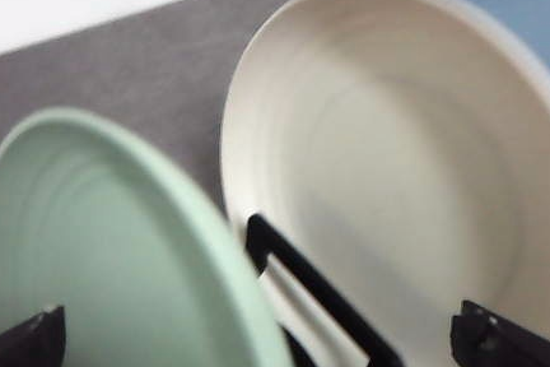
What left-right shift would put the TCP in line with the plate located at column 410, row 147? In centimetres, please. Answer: 7 right
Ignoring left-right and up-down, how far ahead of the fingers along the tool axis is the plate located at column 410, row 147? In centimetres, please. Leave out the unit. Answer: 14
